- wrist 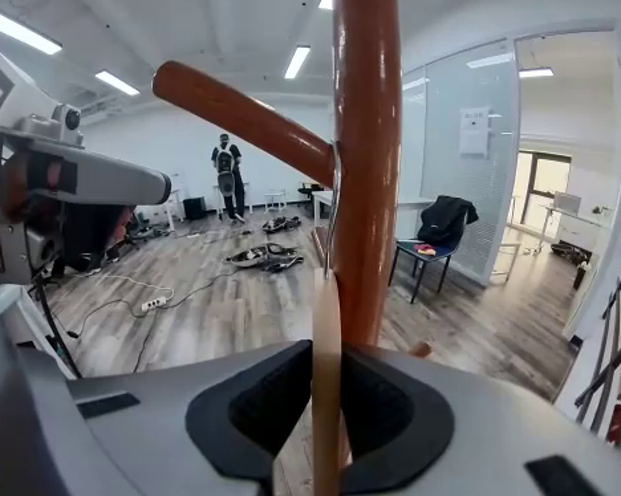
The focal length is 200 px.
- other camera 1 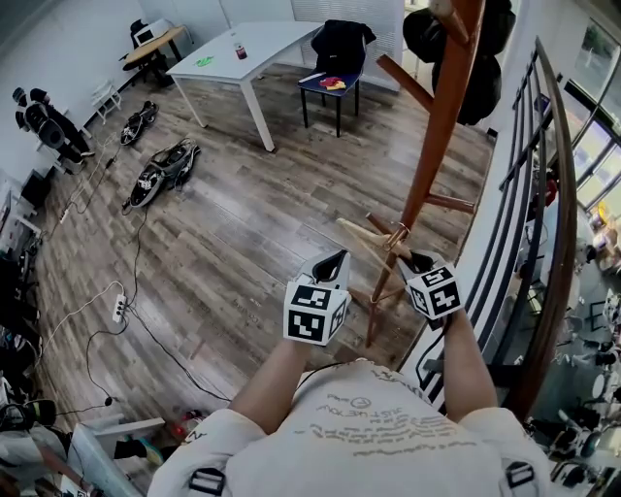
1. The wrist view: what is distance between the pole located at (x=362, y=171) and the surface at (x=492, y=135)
Estimated: 2.24 meters.
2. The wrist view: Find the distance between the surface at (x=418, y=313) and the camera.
That's 1.40 meters.
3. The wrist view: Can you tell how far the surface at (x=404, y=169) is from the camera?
Estimated at 2.50 meters.
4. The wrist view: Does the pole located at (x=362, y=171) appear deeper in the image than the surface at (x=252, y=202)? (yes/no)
No
